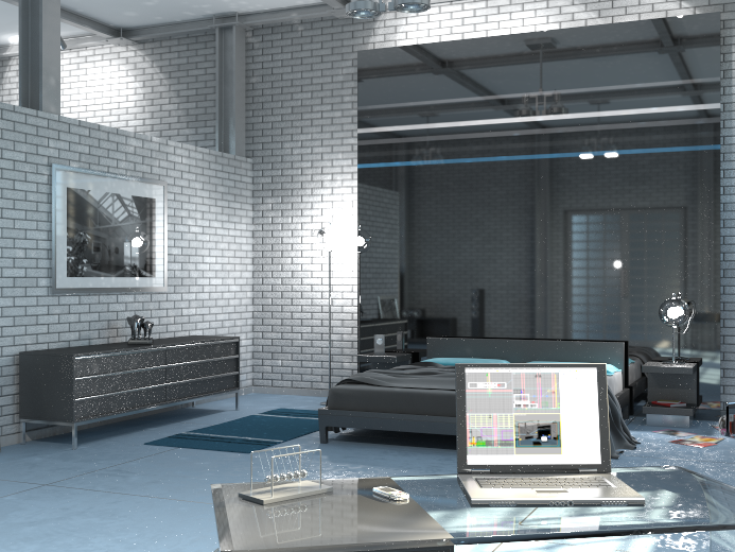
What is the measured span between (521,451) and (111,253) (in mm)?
6186

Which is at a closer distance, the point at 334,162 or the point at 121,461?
the point at 121,461

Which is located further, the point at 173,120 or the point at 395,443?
the point at 173,120

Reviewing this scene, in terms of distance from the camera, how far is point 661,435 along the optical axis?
7.31 m

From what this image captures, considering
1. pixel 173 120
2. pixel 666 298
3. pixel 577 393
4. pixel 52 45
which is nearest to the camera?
pixel 577 393

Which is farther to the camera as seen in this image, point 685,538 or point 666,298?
point 666,298

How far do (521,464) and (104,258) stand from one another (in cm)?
613

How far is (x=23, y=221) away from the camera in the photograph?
7.03m

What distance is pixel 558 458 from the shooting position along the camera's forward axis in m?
2.32

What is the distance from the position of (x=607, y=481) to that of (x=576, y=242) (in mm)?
6487

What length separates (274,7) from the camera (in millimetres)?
9672

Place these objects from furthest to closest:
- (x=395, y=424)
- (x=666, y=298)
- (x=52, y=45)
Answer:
1. (x=666, y=298)
2. (x=52, y=45)
3. (x=395, y=424)

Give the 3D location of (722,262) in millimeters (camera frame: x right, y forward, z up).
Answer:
(3083, 8171, 115)

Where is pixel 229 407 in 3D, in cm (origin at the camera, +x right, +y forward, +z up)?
(-131, 894, -125)

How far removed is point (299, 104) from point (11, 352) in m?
4.22

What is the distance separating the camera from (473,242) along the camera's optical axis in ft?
29.3

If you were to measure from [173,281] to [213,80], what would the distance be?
8.76 feet

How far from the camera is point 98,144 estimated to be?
7794mm

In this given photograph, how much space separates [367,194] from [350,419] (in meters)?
3.14

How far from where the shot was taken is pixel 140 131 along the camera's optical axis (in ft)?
35.0

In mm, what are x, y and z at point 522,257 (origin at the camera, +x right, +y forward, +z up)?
(1437, 8733, 172)

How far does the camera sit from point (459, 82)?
898cm

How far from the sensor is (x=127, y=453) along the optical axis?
21.5ft
